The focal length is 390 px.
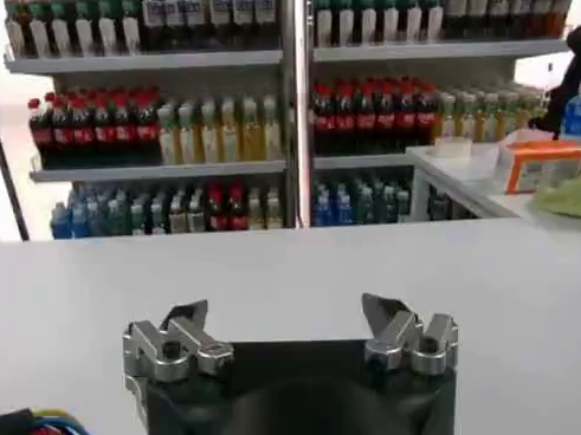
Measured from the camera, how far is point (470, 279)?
1.686ft

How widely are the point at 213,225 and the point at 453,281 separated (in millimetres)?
1059

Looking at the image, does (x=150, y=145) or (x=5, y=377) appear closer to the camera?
(x=5, y=377)

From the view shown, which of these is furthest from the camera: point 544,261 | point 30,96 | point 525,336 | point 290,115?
point 30,96

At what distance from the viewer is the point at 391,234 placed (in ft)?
2.108

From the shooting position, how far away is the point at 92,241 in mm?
640

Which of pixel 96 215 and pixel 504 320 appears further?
pixel 96 215

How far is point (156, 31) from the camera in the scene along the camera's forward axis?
4.117ft

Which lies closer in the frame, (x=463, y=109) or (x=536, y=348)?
(x=536, y=348)

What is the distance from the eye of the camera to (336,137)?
1.401 meters

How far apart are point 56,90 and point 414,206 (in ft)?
4.817

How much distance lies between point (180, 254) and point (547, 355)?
47.3 cm

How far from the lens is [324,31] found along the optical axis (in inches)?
50.44

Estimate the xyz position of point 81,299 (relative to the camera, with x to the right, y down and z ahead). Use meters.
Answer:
(-0.265, 0.104, 0.482)

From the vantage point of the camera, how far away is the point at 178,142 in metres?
1.348

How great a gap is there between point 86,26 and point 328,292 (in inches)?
48.19

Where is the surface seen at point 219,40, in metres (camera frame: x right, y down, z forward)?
(-0.235, -0.584, 1.295)

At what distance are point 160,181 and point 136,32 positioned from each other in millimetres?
578

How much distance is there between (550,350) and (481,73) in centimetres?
159.7

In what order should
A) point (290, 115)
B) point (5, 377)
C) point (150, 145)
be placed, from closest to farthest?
point (5, 377)
point (290, 115)
point (150, 145)

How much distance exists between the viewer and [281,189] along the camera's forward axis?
5.092 ft

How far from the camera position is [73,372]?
36.5 centimetres

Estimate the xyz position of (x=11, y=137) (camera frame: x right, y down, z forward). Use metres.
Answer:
(-1.380, -0.394, 1.880)
